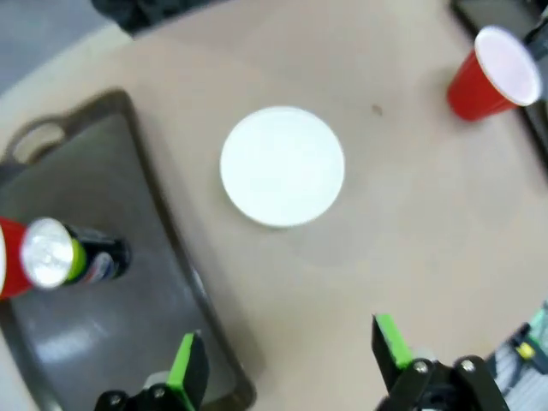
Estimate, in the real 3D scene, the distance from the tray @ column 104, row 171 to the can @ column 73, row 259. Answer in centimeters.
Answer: Looks like 13.4 cm.
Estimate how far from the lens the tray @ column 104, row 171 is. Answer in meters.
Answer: Roughly 0.301 m from the viewpoint.
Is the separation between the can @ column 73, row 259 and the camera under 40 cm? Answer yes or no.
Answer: Yes.
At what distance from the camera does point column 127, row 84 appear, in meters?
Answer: Somewhere near 0.326 m.
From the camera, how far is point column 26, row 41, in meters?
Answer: Looks like 1.056 m.
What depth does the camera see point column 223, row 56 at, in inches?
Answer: It's 13.7 in away.
